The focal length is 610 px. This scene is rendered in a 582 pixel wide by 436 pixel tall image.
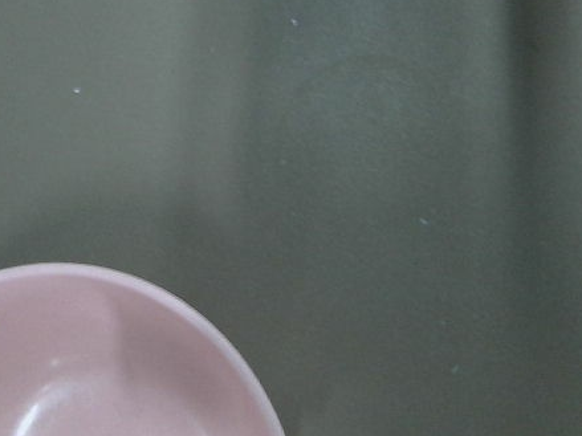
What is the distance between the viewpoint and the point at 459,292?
218mm

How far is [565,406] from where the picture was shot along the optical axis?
210mm

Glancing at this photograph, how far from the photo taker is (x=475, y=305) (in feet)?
0.713

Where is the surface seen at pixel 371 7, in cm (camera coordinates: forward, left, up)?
(24.0, -3.2, 8.3)

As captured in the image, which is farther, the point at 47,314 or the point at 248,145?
the point at 248,145

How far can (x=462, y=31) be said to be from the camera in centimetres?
23.7

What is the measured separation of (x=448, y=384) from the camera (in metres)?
0.213

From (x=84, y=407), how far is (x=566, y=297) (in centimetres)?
16.6

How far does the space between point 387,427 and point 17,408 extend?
0.404ft

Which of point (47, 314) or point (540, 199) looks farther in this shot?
point (540, 199)

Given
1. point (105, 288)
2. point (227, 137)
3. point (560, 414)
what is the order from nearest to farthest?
1. point (105, 288)
2. point (560, 414)
3. point (227, 137)

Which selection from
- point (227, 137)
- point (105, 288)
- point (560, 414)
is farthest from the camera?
point (227, 137)

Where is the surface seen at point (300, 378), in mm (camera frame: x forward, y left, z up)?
(215, -3, -55)

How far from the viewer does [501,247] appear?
221 millimetres

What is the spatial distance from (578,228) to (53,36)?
0.702 feet

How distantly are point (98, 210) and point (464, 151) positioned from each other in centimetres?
13.8

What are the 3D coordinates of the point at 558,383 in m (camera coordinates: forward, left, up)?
(0.211, -0.087, -0.054)

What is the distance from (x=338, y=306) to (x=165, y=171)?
8.2cm

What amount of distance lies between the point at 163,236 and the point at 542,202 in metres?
0.136

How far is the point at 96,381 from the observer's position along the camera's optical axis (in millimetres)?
203

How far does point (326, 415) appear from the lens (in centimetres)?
21.3

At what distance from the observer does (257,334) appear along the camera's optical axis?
0.718ft
